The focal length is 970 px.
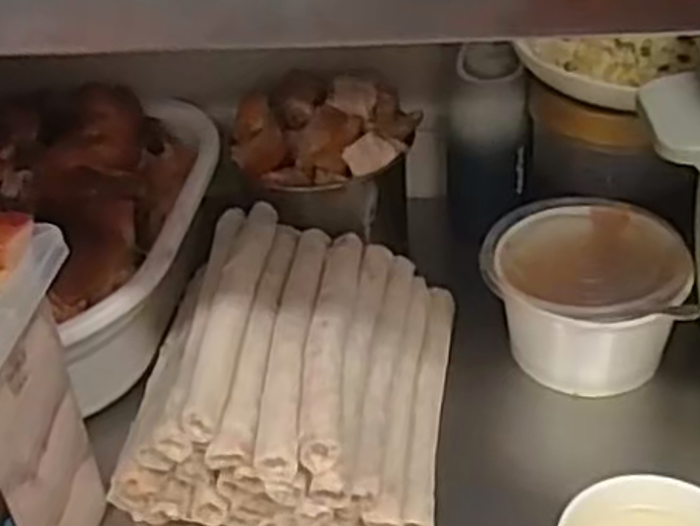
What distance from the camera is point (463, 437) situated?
745 millimetres

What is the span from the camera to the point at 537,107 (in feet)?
2.496

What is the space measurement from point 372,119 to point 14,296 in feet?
1.237

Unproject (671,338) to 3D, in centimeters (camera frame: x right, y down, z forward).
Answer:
(23.9, 5.6, 72.3)

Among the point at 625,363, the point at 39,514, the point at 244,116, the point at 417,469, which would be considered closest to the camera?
the point at 39,514

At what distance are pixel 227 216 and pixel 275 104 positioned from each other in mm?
125

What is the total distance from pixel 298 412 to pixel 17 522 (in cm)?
16.4

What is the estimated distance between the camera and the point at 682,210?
681 millimetres

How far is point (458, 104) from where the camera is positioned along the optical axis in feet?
2.581

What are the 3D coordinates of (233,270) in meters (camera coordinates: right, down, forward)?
(-0.081, 0.005, 0.671)

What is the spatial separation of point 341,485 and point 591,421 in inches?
10.44

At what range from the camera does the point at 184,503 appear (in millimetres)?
618

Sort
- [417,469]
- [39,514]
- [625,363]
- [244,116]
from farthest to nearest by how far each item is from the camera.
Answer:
1. [244,116]
2. [625,363]
3. [417,469]
4. [39,514]

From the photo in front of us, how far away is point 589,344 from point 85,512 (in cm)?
36.3

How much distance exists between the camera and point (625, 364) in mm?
696

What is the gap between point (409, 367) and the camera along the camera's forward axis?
0.680 meters

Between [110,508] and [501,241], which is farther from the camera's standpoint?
[501,241]

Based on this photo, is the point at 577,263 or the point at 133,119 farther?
the point at 133,119

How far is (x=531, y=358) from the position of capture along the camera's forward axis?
0.718 meters

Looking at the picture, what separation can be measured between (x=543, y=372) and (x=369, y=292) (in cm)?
14.5

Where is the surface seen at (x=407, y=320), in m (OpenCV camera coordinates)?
(0.042, 0.042, 0.709)

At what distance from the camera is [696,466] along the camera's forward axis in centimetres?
70.1

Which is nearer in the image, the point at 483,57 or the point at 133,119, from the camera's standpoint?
the point at 483,57
